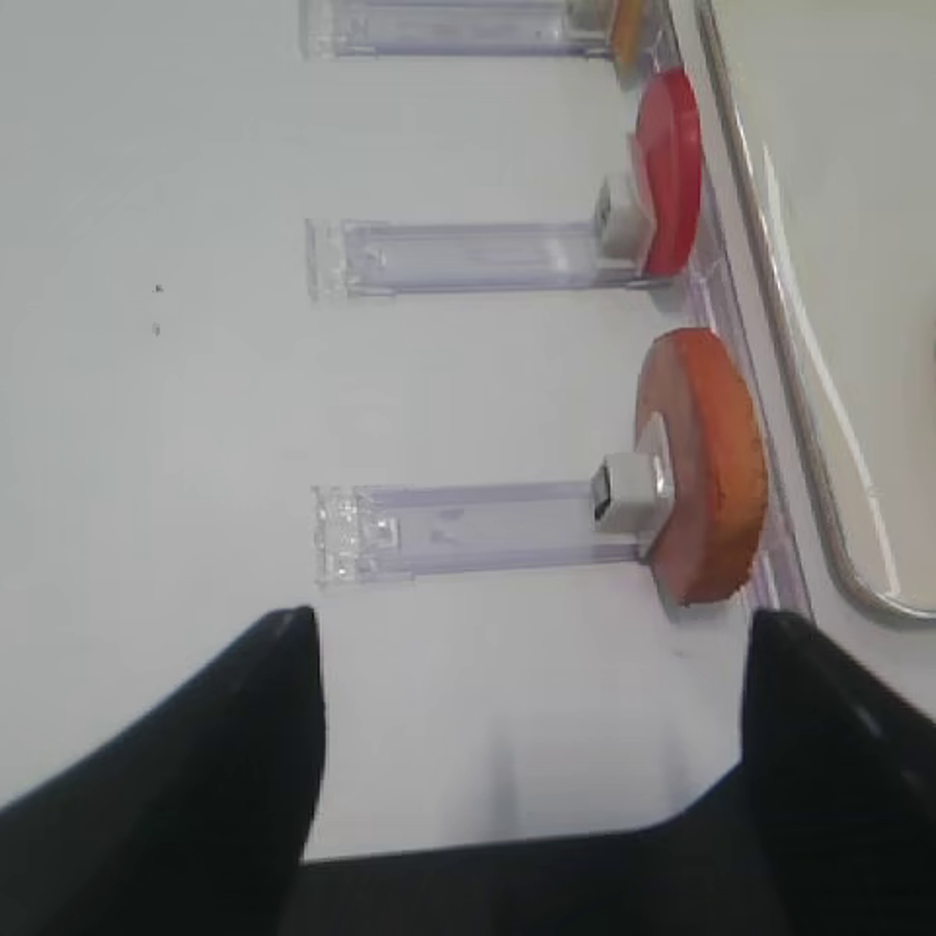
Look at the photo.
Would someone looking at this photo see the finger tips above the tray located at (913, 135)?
No.
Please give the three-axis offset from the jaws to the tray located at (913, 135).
Travel 19.6 centimetres right, 2.9 centimetres up and 39.9 centimetres forward.
